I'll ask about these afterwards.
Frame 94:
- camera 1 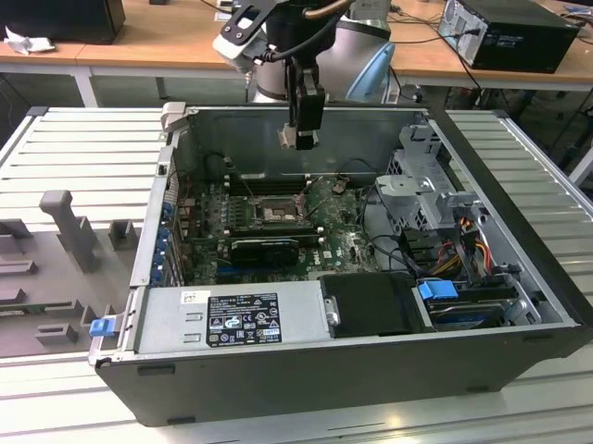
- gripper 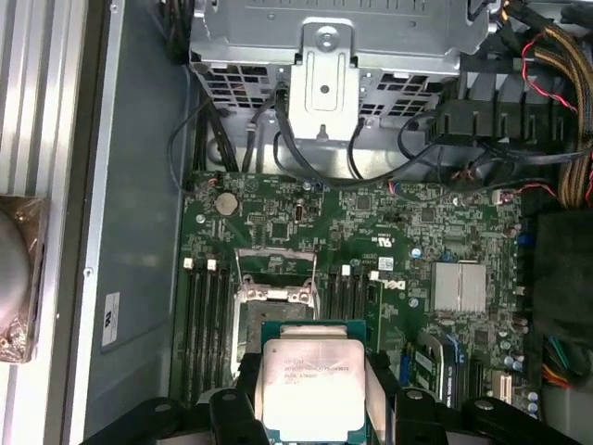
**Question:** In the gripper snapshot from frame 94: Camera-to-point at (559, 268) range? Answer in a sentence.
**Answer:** From the lens, the point at (559, 268) is about 0.274 meters away.

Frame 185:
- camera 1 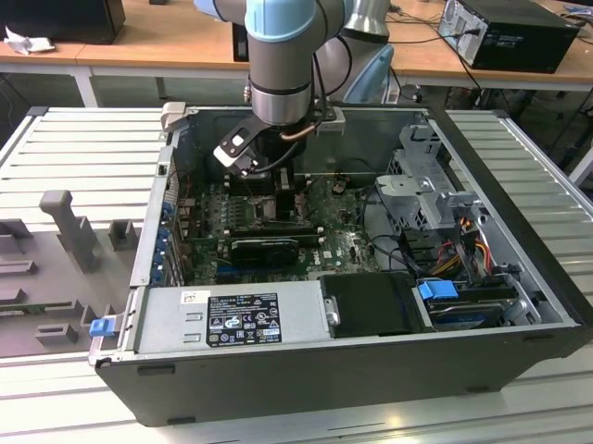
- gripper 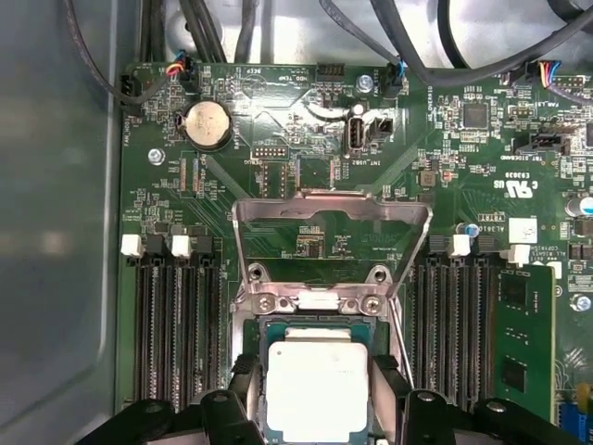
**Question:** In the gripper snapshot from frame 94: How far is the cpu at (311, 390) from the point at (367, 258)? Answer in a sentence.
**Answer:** distance from the cpu at (311, 390) to the point at (367, 258) is roughly 0.191 meters

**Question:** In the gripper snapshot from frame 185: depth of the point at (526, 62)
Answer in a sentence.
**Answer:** The depth at the point at (526, 62) is 0.160 meters.

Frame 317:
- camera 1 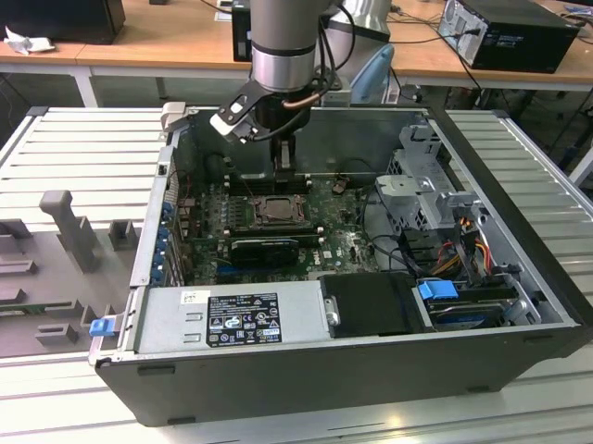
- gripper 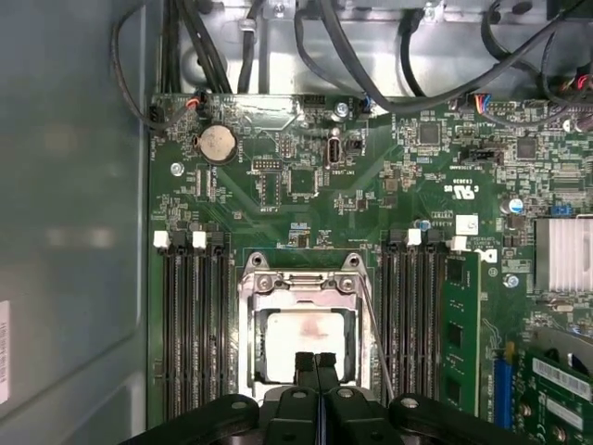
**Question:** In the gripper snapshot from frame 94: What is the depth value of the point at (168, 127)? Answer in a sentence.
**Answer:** The depth at the point at (168, 127) is 0.291 meters.

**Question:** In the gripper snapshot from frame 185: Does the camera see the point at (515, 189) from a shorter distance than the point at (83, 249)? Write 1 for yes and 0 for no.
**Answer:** 0

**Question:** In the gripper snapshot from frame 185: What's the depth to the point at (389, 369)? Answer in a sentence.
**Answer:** The z-distance from the camera to the point at (389, 369) is 0.138 meters.

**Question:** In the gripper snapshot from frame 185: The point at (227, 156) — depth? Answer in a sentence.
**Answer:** Seen from the camera, the point at (227, 156) lies at a depth of 0.168 meters.

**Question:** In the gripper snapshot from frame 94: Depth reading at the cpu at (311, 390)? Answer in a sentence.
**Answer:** The distance from the camera to the cpu at (311, 390) is 0.152 meters.

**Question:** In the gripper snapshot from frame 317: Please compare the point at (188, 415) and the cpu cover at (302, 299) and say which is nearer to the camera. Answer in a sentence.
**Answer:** Between the point at (188, 415) and the cpu cover at (302, 299), the one more in the foreground is the point at (188, 415).

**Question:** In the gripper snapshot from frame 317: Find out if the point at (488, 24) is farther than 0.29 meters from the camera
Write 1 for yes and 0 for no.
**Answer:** 0

